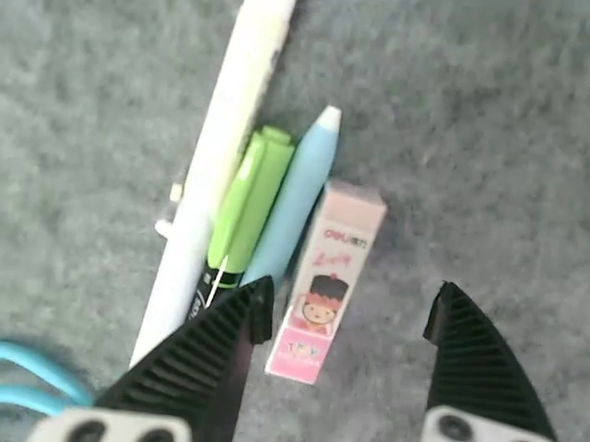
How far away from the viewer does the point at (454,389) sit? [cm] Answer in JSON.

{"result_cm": 8.4}

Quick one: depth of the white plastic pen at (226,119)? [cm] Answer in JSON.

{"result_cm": 11.8}

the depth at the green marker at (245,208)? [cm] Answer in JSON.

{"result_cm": 12.2}

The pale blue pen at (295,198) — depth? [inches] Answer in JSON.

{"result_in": 4.8}

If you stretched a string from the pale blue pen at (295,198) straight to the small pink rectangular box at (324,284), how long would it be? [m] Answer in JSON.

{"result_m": 0.027}

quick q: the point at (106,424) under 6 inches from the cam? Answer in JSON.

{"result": true}

